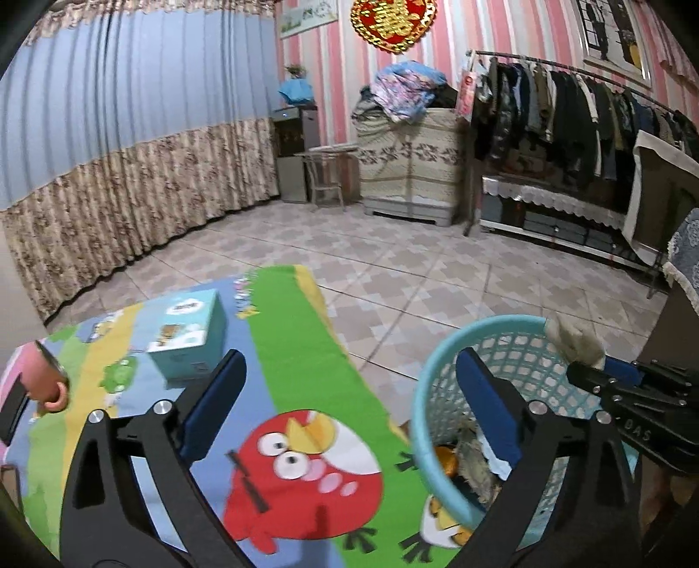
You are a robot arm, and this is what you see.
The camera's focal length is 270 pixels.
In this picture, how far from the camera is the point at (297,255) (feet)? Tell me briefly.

5.3 feet, roughly.

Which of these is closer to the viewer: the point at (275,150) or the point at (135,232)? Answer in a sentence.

Pretty sure it's the point at (135,232).

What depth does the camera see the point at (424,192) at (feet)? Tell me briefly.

Roughly 6.0 feet.

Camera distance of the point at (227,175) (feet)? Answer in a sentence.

The point at (227,175) sits about 7.7 feet away.

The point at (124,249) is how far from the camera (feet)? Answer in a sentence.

It's 5.4 feet away.

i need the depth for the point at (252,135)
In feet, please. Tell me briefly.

About 7.8 feet from the camera.

